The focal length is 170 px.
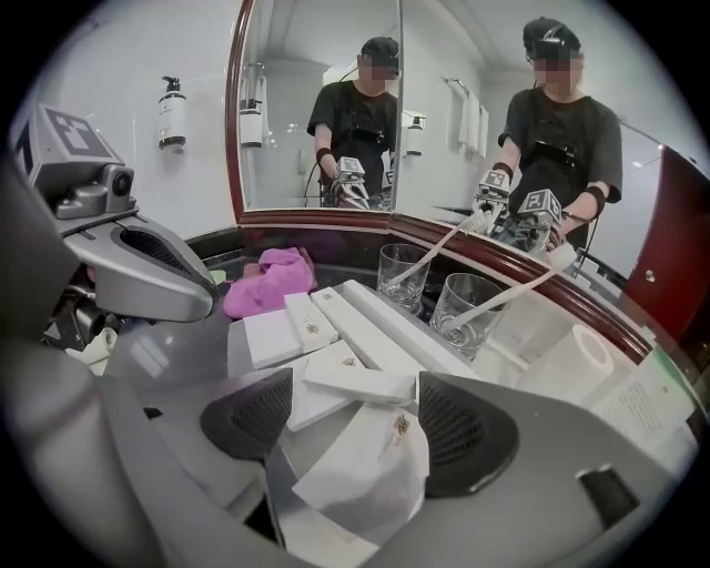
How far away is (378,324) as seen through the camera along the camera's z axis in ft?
0.54

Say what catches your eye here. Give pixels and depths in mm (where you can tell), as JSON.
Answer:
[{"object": "soft white pouch", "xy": [372, 472]}, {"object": "glasses", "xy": [401, 277]}, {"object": "flat white box", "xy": [361, 382], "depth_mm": 101}]

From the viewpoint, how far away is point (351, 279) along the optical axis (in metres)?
0.35

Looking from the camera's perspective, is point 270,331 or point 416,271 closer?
point 270,331

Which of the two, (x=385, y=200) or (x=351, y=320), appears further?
(x=385, y=200)

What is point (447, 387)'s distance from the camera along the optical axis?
0.212ft

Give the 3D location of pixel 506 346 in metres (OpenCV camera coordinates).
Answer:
(0.216, 0.086, 0.187)

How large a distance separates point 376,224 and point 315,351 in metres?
0.25

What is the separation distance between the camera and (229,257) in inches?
15.87

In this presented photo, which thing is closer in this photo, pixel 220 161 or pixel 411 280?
pixel 411 280

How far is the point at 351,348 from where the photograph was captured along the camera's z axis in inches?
5.91

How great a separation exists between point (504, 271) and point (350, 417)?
8.89 inches

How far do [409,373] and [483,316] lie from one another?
117mm

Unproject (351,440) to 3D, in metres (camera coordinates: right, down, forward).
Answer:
(-0.004, 0.095, 0.082)

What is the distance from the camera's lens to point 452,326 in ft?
0.62

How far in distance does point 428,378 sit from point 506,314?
0.19 metres

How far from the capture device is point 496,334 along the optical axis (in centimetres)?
19.9

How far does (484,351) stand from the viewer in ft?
0.65
